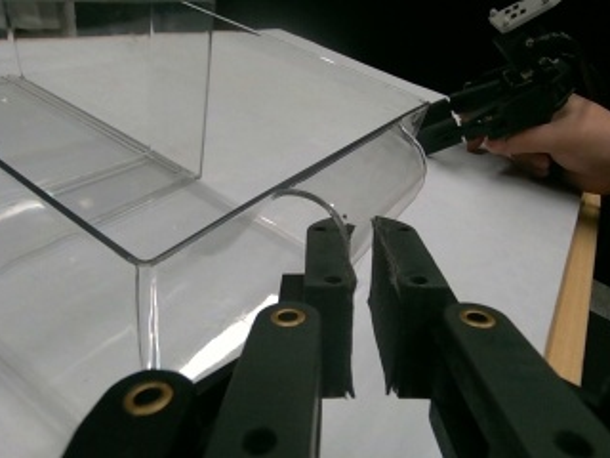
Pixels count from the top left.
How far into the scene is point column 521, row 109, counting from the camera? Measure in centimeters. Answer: approximately 34.4 centimeters
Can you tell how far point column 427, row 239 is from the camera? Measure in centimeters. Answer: approximately 28.2 centimeters
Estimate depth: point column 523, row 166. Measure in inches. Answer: approximately 15.9 inches
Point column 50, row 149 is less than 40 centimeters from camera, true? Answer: yep
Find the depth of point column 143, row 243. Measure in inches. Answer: approximately 8.8 inches
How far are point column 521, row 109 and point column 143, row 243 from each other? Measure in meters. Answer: approximately 0.314 meters
